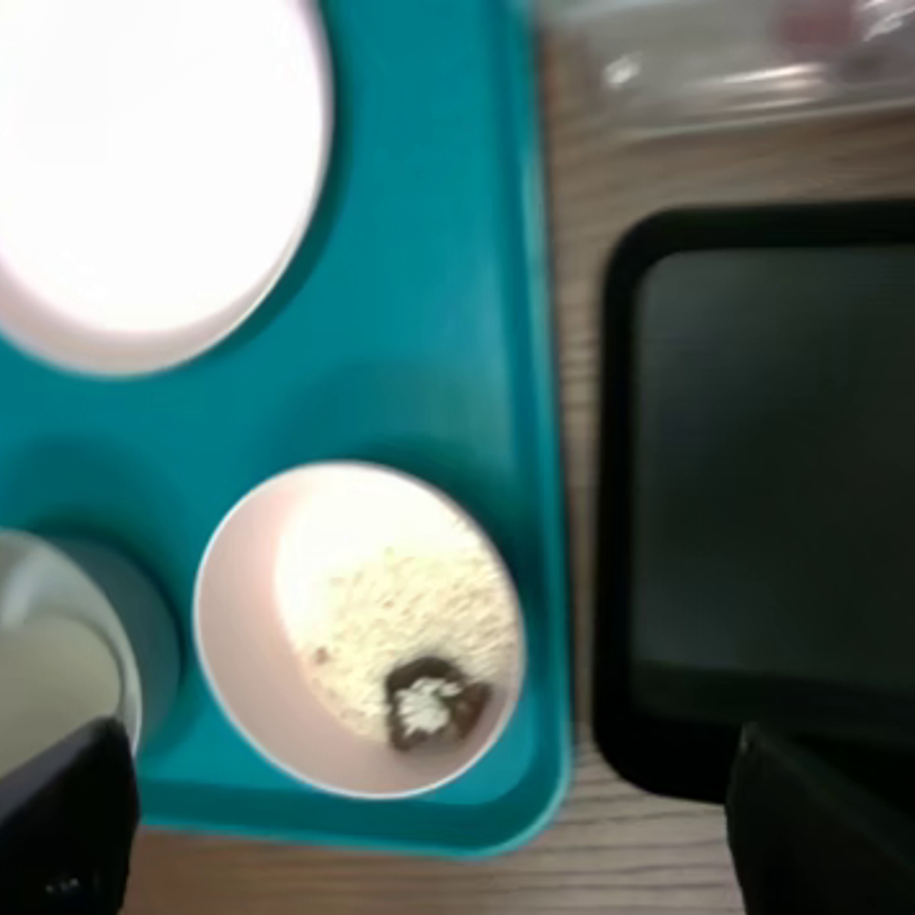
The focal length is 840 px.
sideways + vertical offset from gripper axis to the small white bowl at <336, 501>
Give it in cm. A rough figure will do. Left: 3 centimeters, down: 7 centimeters.
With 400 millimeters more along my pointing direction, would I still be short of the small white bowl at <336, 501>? No.
